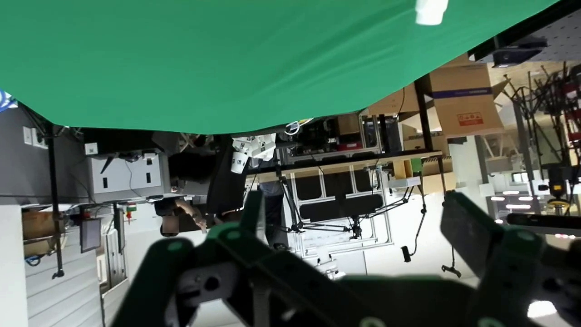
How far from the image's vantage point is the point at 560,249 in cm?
11.6

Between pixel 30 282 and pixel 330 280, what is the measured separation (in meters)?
3.21

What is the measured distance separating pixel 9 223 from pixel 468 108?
10.701 feet

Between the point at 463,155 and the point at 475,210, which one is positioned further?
the point at 463,155

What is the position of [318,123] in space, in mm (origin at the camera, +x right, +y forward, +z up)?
(369, 4624, 575)

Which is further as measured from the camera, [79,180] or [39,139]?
[79,180]

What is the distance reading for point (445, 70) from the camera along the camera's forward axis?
2.67m

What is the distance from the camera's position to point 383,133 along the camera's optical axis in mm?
3673

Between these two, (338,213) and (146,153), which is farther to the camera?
(338,213)

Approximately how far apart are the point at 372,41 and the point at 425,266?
186.45 inches

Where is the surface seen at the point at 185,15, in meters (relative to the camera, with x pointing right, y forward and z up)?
(-0.107, 0.334, 0.150)

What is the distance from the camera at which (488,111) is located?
8.740 feet

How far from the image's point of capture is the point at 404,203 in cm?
303.5

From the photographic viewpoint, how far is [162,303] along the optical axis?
0.08m

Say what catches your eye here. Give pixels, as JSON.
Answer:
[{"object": "marker", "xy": [431, 11]}]

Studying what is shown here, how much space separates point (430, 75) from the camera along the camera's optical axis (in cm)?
266.4

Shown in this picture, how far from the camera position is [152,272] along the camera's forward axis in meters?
0.10

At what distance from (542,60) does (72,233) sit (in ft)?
11.68
